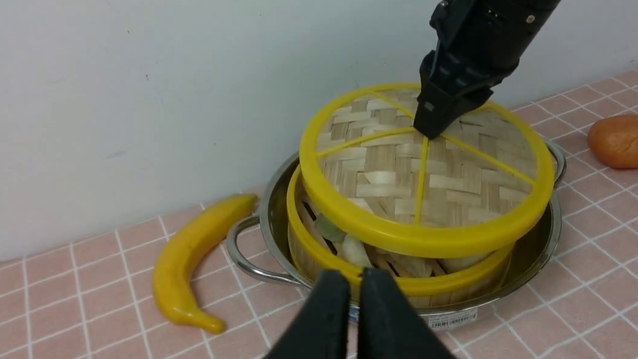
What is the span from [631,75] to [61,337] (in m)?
0.81

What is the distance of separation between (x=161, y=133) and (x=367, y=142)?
234 mm

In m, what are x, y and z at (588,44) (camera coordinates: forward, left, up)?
(0.737, -0.368, 0.185)

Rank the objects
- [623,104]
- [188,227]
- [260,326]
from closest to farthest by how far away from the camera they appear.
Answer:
1. [260,326]
2. [188,227]
3. [623,104]

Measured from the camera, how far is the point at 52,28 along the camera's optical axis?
0.48 meters

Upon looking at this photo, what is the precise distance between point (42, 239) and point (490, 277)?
1.525ft

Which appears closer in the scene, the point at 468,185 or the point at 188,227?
the point at 468,185

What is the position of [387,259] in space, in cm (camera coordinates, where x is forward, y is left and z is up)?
(42.3, -5.3, -6.2)

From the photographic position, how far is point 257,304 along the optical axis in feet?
1.70

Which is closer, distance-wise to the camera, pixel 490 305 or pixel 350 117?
pixel 490 305

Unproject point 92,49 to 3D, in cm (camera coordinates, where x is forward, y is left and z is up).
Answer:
(50.5, 20.4, 11.7)

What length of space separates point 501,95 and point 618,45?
19.8cm

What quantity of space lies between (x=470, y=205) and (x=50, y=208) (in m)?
0.43

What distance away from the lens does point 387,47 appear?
2.036 feet

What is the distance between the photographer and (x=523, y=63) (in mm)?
704

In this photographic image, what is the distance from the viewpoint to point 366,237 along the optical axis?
0.40 meters

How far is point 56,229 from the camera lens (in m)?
0.60

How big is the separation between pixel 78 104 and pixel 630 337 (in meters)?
0.53

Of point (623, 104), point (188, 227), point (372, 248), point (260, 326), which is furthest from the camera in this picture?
point (623, 104)

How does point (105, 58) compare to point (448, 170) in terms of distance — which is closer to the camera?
point (448, 170)

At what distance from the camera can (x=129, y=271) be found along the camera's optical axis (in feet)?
1.86

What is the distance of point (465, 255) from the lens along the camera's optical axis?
15.65 inches

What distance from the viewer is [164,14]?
50.9cm
